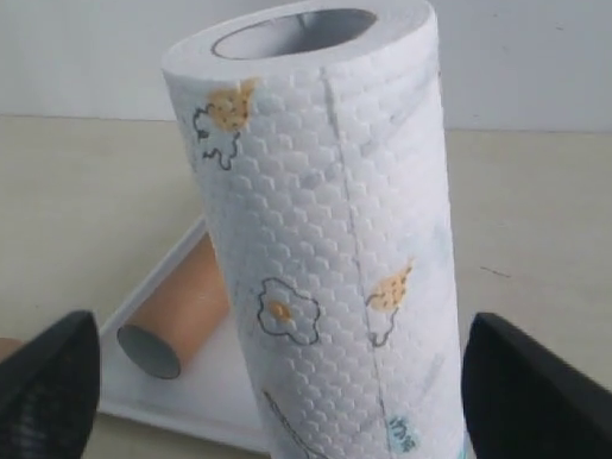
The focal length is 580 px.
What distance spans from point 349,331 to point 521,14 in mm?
480

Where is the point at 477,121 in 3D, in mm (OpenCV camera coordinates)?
(184, -116, 631)

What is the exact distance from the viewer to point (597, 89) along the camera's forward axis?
567mm

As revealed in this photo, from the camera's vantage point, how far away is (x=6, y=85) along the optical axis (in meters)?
0.897

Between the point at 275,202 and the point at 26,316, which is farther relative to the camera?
the point at 26,316

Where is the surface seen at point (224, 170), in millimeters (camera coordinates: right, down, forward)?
(-22, -16, 155)

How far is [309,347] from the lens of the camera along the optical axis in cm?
18.1

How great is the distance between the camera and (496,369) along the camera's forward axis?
10.8 cm

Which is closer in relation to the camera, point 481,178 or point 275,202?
point 275,202

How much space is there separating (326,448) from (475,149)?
18.27 inches

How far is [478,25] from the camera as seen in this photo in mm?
572

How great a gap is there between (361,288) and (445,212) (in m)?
0.038

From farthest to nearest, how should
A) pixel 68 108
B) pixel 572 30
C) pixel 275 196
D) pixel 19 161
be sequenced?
pixel 68 108
pixel 19 161
pixel 572 30
pixel 275 196

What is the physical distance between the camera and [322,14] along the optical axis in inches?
7.34

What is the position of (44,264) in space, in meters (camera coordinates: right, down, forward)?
(-0.245, 0.033, 0.548)

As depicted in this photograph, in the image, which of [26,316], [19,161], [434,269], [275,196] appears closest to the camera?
[275,196]

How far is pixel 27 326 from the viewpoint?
0.472 m

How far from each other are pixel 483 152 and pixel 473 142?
0.027m

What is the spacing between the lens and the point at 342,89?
0.452ft

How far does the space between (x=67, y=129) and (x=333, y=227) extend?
31.78 inches

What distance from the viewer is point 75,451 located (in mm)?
109

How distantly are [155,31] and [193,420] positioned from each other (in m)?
0.526

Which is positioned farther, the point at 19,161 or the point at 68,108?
the point at 68,108
